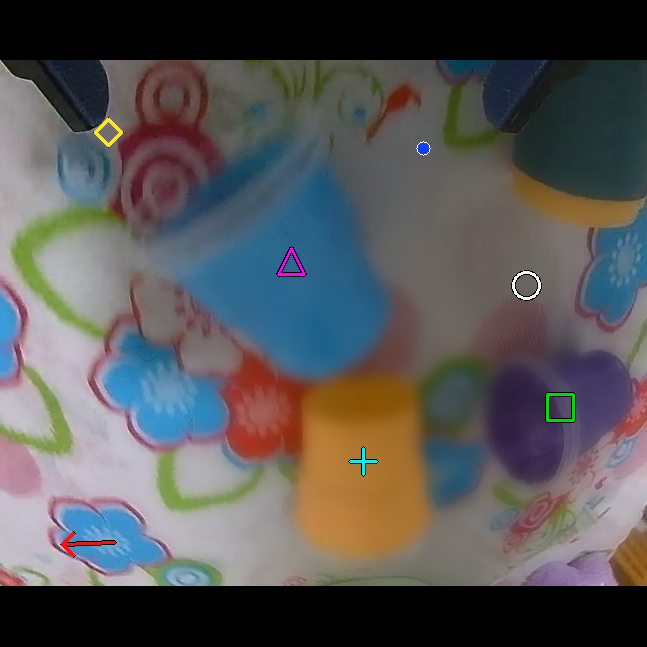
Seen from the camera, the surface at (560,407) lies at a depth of 7.5 in.
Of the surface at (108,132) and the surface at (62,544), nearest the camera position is the surface at (108,132).
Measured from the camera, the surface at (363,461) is 7.5 in away.
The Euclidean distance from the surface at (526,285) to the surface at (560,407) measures 2.8 in.
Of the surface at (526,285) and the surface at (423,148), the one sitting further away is the surface at (526,285).
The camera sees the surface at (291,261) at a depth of 5.1 in.
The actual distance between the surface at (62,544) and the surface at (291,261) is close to 11.1 in.
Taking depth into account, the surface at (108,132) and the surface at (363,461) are 6.8 in apart.
